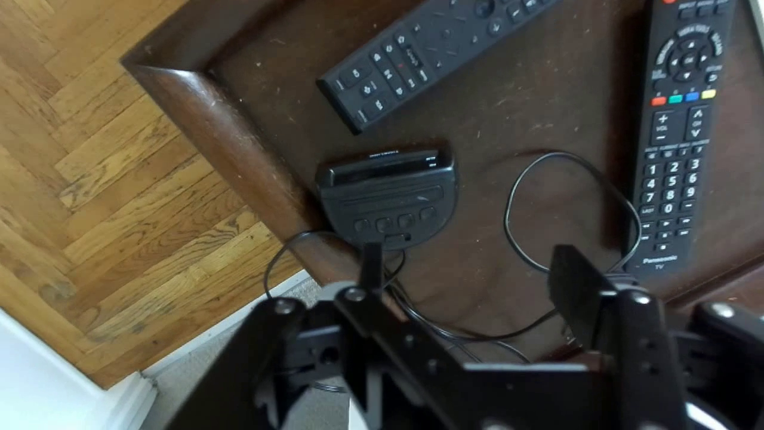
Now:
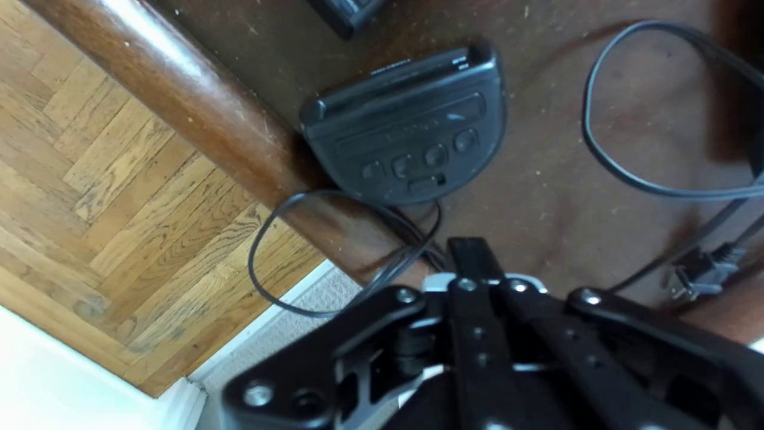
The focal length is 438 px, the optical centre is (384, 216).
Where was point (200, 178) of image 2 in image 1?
[188, 184]
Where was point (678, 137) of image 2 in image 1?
[575, 228]
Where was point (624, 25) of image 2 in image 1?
[542, 152]
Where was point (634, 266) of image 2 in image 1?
[541, 315]
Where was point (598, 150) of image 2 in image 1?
[510, 237]
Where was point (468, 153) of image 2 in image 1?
[428, 222]
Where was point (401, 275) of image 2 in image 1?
hidden
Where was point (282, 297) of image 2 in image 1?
[247, 305]
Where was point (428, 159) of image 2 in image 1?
[400, 223]
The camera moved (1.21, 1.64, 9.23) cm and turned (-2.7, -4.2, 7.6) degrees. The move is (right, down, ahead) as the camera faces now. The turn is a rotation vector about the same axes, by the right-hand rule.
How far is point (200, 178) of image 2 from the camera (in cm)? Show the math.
In image 1: (188, 184)
Lens distortion: small
Without the rotation = (188, 184) rotated by (2.7, 4.2, -7.6) degrees = (221, 188)
Disparity in x = 221 − 200 = 21 px
Pixels from centre = 221 − 384 = -163 px
Depth = (focal length × move right − pixels from centre × move ahead) / disparity = (438 × 1.21 − (-163) × 9.23) / 21 = (529.98 − (-1504.49)) / 21 = 2034.47 / 21 = 96.9 cm
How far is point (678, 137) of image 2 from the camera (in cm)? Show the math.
In image 1: (575, 228)
Lens distortion: small
Without the rotation = (575, 228) rotated by (2.7, 4.2, -7.6) degrees = (613, 179)
Disparity in x = 613 − 678 = -65 px
Pixels from centre = 613 − 384 = 229 px
Depth = (focal length × move right − pixels from centre × move ahead) / disparity = (438 × 1.21 − 229 × 9.23) / (-65) = (529.98 − 2113.67) / (-65) = -1583.69 / (-65) = 24.4 cm
